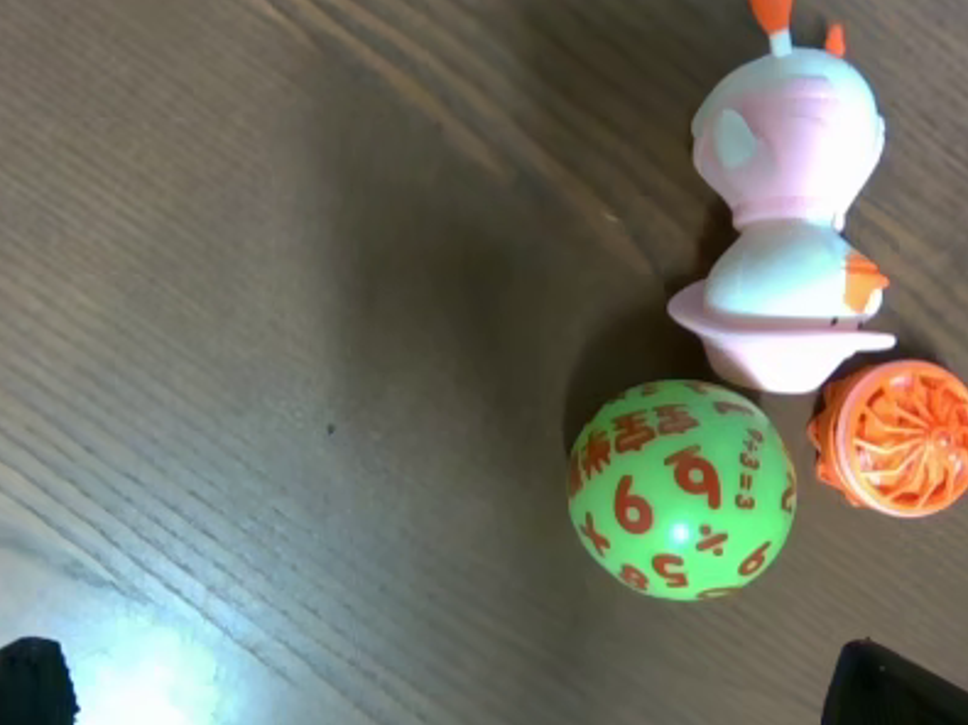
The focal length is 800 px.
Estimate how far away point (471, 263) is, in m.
0.269
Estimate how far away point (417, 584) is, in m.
0.266
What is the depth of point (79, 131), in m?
0.255
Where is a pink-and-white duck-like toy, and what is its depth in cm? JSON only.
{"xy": [785, 128], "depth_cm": 23.4}
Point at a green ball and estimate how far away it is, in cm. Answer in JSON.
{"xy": [682, 466], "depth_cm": 21.1}
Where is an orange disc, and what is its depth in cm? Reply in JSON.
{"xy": [900, 422], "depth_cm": 26.0}
